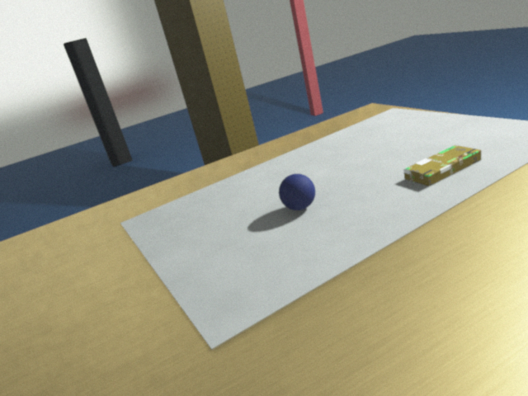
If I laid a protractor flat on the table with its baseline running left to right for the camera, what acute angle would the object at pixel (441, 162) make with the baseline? about 28°
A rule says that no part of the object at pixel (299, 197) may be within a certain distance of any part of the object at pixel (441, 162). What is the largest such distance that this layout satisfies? about 10.1 centimetres
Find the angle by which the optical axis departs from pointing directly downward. about 67°
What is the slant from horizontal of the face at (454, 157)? about 1°
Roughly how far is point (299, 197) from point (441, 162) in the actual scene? about 16.0 centimetres
